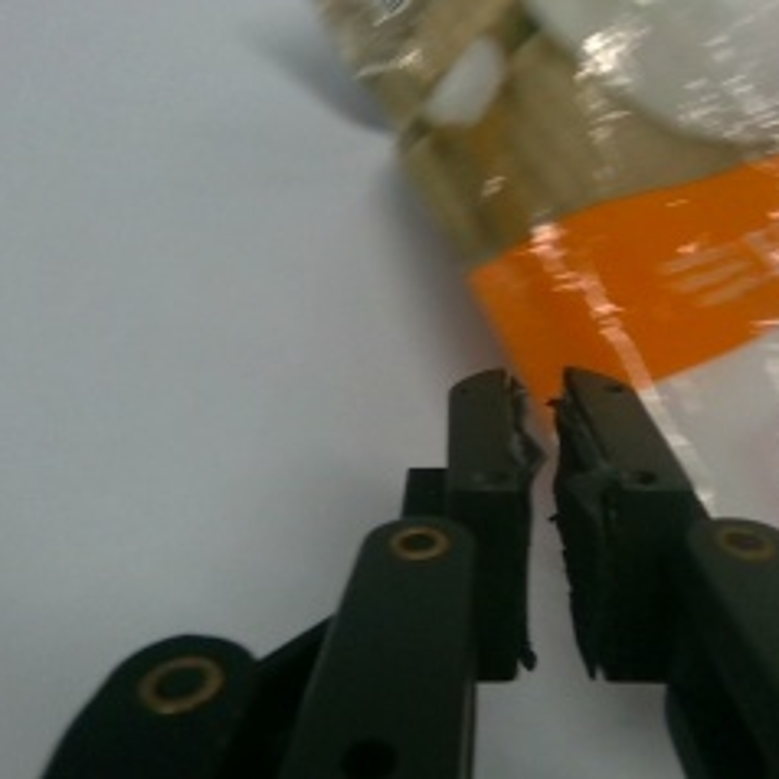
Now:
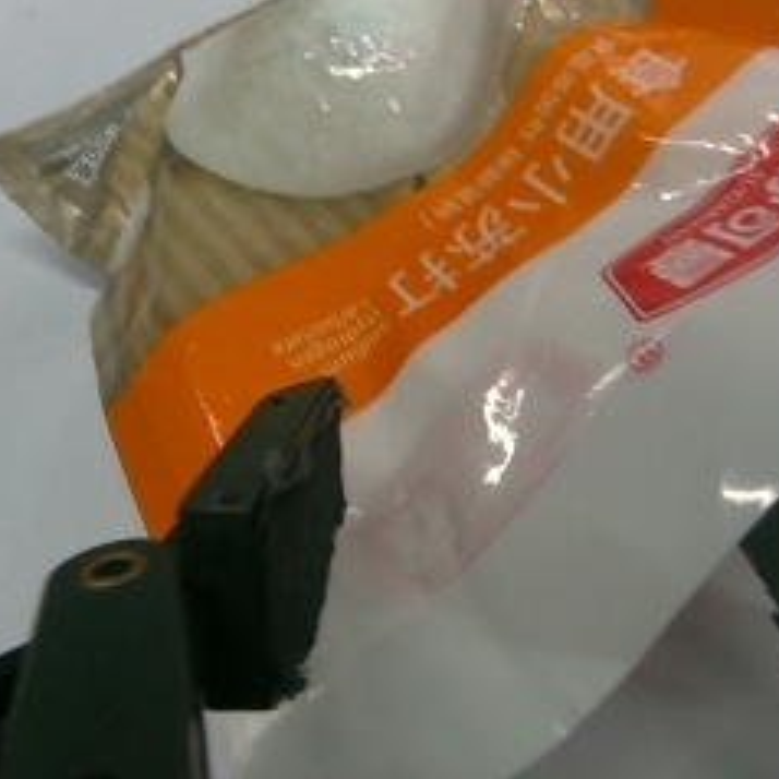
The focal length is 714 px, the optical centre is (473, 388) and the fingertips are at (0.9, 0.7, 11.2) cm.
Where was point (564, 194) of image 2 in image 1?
out of view
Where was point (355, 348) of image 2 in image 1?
[728, 289]
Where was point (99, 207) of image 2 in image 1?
[398, 44]
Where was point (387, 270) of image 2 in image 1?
[751, 224]
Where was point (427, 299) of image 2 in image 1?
out of view
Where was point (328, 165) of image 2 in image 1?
[693, 101]
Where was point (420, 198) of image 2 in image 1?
[772, 164]
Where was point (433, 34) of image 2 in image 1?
out of view
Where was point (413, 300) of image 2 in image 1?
out of view
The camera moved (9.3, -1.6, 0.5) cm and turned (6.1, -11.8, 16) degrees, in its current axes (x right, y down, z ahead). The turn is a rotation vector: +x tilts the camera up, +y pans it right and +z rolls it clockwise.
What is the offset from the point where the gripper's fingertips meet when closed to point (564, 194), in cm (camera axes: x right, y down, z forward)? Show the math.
In image 1: out of view, so can't triangulate
Estimated depth ≈ 12.7 cm
Right of the camera = (x − centre x) × depth ÷ focal length = (564 − 473) × 12.7 ÷ 714 = 1.6 cm
Down from the camera = (y − centre y) × depth ÷ focal length = (194 − 388) × 12.7 ÷ 714 = -3.5 cm
From the fingertips = (right, down, depth) − fingertips = (1.6, -3.5, 12.7) − (0.9, 0.7, 11.2) = (0.7, -4.2, 1.5) cm
Would closing now pinch that exact spot? no
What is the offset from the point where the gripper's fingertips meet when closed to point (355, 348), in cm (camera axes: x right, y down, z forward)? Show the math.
In image 1: (728, 289)
Lens distortion: small
Without the rotation = (728, 289) rotated by (-6.1, 11.8, -16) degrees = (871, 266)
Shift in x = 871 − 355 = 516 px
Pixels from centre = 871 − 473 = 398 px
Depth = (focal length × move right − pixels from centre × move ahead) ÷ shift = (714 × 9.3 − 398 × 0.5) ÷ 516 = (6640.2 − 199) ÷ 516 = 6441.2 ÷ 516 = 12.5 cm
Right of the camera = (x − centre x) × depth ÷ focal length = (355 − 473) × 12.5 ÷ 714 = -2.1 cm
Down from the camera = (y − centre y) × depth ÷ focal length = (348 − 388) × 12.5 ÷ 714 = -0.7 cm
From the fingertips = (right, down, depth) − fingertips = (-2.1, -0.7, 12.5) − (0.9, 0.7, 11.2) = (-3.0, -1.4, 1.3) cm
Would closing now pinch that exact spot? no
